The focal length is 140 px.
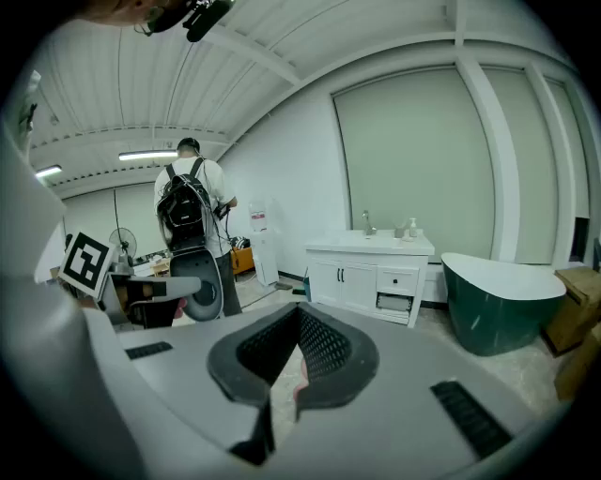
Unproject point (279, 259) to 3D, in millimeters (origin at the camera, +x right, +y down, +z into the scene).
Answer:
(-360, 416, 2402)

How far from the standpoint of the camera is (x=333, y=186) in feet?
4.981

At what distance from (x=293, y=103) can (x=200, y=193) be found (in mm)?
1903

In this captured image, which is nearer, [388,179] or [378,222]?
[388,179]

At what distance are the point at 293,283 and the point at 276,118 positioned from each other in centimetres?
259.6

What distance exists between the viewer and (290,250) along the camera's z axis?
7.155 ft

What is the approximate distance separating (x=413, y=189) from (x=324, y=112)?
1.328 metres

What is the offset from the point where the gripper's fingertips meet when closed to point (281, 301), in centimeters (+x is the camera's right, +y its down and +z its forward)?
(-23.8, 80.3, 161.0)

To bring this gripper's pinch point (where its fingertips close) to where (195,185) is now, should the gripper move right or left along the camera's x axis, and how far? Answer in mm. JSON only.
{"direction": "left", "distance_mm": 596}

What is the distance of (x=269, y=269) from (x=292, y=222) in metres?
0.831

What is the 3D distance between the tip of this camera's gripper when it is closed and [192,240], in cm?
90.5

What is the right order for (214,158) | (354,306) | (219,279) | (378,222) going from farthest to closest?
(214,158)
(378,222)
(354,306)
(219,279)

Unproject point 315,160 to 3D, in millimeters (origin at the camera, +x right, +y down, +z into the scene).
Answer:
(179, -902, 1591)

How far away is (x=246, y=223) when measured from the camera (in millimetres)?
2859

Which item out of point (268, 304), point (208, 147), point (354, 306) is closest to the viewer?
point (354, 306)

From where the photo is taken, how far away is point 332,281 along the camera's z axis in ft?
3.993

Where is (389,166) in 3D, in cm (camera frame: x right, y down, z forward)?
(90.7, -70.3, 122.2)

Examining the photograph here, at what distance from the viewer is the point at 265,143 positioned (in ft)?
6.759

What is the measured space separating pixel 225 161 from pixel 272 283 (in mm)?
3070

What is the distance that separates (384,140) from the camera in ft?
3.854

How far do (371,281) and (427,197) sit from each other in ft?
3.235

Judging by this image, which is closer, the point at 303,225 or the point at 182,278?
the point at 182,278

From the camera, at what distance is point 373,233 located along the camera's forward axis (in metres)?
1.319

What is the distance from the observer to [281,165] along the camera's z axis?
1.940 meters

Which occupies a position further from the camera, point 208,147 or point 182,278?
point 208,147

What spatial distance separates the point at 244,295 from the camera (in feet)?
6.355

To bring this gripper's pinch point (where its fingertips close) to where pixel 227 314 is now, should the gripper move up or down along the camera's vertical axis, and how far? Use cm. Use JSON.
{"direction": "down", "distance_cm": 58.1}
